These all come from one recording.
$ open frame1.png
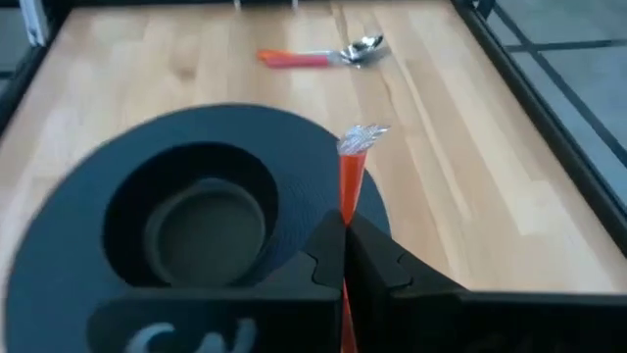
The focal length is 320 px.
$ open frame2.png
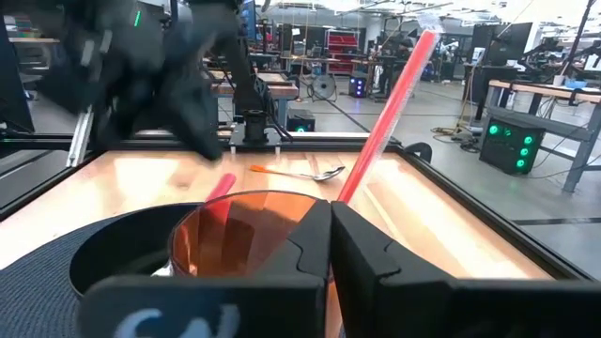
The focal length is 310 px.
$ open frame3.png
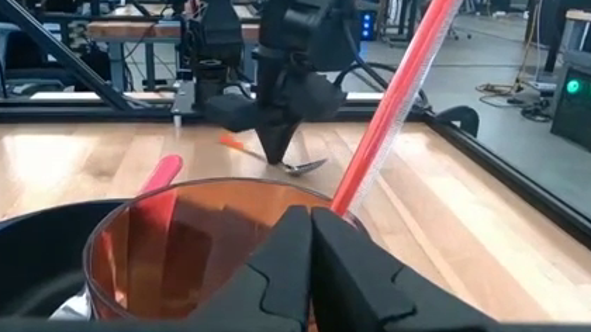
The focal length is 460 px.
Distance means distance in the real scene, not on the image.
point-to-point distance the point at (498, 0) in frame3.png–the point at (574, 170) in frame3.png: 290 cm
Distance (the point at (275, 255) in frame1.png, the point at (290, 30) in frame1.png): 47 cm
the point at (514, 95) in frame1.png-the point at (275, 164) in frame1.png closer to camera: The point at (275, 164) in frame1.png
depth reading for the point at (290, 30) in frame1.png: 63 cm
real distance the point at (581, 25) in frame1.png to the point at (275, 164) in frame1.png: 285 cm
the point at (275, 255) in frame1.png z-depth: 34 cm
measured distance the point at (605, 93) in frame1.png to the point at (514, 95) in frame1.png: 191 cm
